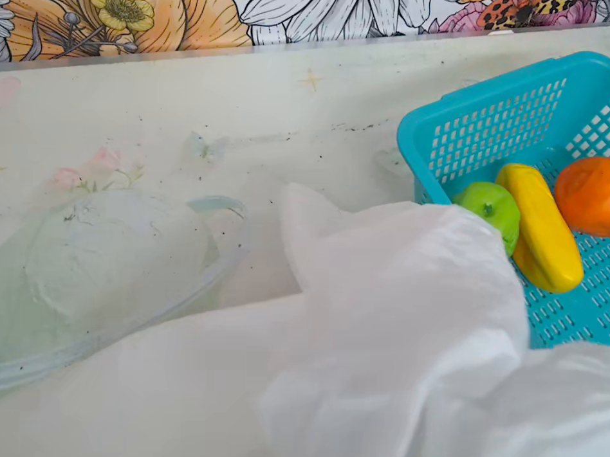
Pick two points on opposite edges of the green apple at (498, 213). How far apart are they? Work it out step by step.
Physical span: about 5.5 cm
Edge pixels: (470, 185), (518, 233)
Apparent span = sqrt((518 - 470)^2 + (233 - 185)^2) = 68 px
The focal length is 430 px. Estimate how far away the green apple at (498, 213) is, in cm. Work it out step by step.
Distance from the camera = focal length * physical span / apparent span = 430 * 5.5 / 68 = 34.8 cm
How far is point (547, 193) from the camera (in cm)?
41.7
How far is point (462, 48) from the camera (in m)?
0.593
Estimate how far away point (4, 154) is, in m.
0.421
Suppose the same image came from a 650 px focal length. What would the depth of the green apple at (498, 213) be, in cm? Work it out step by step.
Distance from the camera = focal length * physical span / apparent span = 650 * 5.5 / 68 = 52.6 cm
